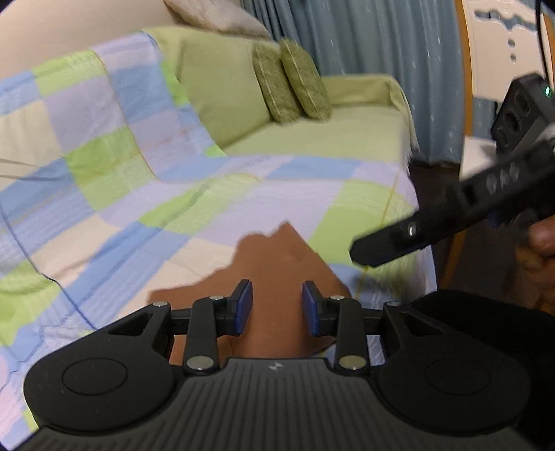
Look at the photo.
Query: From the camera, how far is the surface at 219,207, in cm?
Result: 36.1
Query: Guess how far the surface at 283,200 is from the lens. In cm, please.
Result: 35.2
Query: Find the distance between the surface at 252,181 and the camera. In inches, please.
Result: 16.5
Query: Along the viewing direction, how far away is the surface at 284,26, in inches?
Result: 45.4
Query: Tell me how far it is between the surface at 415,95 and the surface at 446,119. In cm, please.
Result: 23.0
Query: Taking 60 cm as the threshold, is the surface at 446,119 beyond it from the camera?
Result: Yes.
